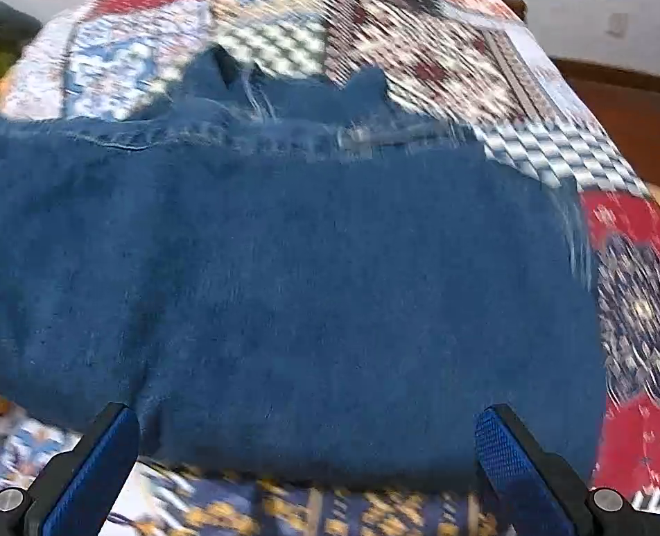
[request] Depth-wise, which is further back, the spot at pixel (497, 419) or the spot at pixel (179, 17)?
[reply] spot at pixel (179, 17)
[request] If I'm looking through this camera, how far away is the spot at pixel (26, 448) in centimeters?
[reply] 18.0
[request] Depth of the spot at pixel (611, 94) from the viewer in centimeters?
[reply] 123.2
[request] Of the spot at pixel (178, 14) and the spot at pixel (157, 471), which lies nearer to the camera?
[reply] spot at pixel (157, 471)
